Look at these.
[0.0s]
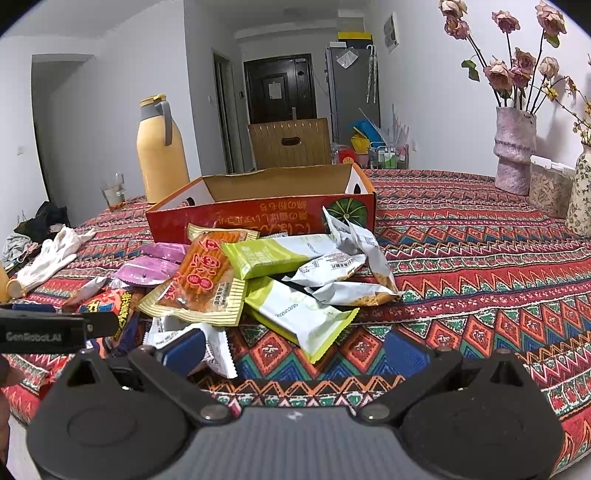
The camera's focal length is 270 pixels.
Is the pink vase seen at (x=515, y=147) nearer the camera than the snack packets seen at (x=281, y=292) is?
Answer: no
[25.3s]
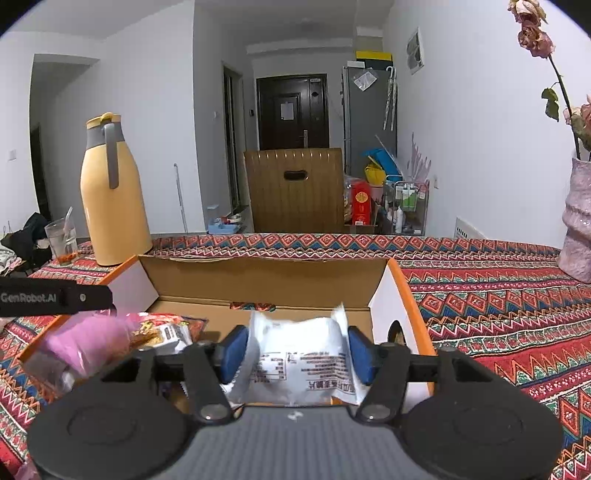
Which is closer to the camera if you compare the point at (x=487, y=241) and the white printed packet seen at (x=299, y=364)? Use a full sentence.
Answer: Comparing the point at (x=487, y=241) and the white printed packet seen at (x=299, y=364), the smaller distance from the camera belongs to the white printed packet seen at (x=299, y=364).
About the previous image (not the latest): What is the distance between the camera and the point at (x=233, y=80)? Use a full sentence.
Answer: Looking through the camera, the point at (x=233, y=80) is about 11.7 feet away.
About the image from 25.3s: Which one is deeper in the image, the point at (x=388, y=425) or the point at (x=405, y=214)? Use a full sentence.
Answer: For the point at (x=405, y=214) versus the point at (x=388, y=425), the deeper object is the point at (x=405, y=214).
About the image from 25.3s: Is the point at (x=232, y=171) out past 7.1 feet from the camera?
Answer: yes
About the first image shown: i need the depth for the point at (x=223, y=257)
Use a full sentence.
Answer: Along the camera's viewing axis, the point at (x=223, y=257) is 0.9 feet out.
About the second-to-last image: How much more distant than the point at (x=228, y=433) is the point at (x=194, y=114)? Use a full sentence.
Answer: How much farther the point at (x=194, y=114) is than the point at (x=228, y=433) from the camera: 8.0 feet.
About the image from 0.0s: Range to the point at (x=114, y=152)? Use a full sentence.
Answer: The depth of the point at (x=114, y=152) is 8.5 feet.
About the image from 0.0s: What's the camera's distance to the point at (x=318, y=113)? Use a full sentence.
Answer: By my estimate, the point at (x=318, y=113) is 14.0 feet from the camera.
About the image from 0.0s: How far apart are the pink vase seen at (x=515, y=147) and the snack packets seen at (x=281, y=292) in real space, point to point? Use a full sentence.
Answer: The Euclidean distance from the pink vase seen at (x=515, y=147) to the snack packets seen at (x=281, y=292) measures 2.3 feet.
